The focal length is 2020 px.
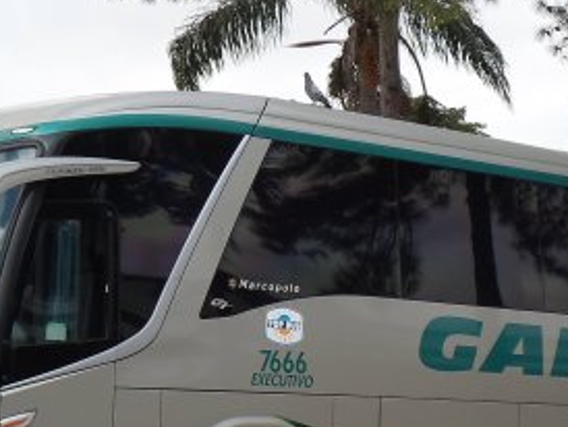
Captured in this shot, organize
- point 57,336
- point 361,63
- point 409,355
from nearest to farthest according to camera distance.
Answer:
point 57,336
point 409,355
point 361,63

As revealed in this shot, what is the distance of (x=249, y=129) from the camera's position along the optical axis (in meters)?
13.4

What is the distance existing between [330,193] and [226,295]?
52.7 inches

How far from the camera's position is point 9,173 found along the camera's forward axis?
11.9 meters

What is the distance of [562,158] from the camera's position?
53.4ft

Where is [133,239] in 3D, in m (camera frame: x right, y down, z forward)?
(-0.93, 0.16, 12.49)

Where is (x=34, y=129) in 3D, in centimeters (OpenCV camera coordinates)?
(-156, -53, 1267)

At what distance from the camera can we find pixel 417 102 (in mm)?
27953

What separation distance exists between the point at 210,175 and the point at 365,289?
164 cm

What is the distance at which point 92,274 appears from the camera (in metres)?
12.3

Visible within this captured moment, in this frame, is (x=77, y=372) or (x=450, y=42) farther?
(x=450, y=42)

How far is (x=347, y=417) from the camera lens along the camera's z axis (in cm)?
1378

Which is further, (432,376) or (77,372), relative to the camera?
(432,376)

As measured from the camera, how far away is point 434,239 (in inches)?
579

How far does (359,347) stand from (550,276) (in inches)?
95.1

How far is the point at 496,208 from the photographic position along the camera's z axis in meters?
15.4

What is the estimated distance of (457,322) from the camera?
14719 millimetres

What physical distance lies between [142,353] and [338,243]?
1991mm

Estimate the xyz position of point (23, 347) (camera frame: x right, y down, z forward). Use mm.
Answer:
(-1531, 787, 11950)

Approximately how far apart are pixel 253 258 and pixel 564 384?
140 inches

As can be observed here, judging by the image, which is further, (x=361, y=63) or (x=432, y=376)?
(x=361, y=63)

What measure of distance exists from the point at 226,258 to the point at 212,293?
0.26m

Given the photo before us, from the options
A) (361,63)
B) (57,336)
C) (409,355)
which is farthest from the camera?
(361,63)
